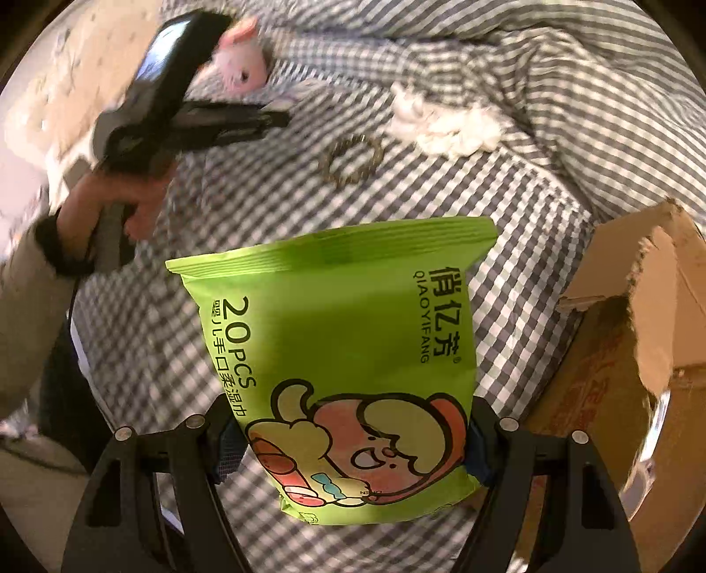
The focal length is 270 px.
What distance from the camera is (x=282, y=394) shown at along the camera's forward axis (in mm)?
72

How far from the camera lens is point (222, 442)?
0.066m

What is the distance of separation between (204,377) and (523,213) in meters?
0.345

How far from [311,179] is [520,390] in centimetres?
27.7

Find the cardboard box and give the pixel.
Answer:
(627, 353)

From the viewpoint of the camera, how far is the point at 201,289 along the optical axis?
7.2 cm

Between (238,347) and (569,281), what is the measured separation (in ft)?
0.933

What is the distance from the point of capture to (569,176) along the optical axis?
0.231m

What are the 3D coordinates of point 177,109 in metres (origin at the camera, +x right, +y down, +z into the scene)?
(-0.126, -0.133, 0.130)

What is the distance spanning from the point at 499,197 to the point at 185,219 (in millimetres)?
339

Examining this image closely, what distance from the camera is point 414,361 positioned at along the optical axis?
69 millimetres

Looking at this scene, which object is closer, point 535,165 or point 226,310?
point 226,310

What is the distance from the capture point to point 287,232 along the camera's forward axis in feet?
0.787

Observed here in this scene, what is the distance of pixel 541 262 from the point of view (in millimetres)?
217

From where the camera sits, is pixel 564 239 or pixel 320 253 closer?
pixel 320 253

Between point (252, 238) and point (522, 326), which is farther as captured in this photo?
point (252, 238)

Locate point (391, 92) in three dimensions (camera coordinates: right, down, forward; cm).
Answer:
(5.4, -28.7, 30.4)

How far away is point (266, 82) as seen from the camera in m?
0.351
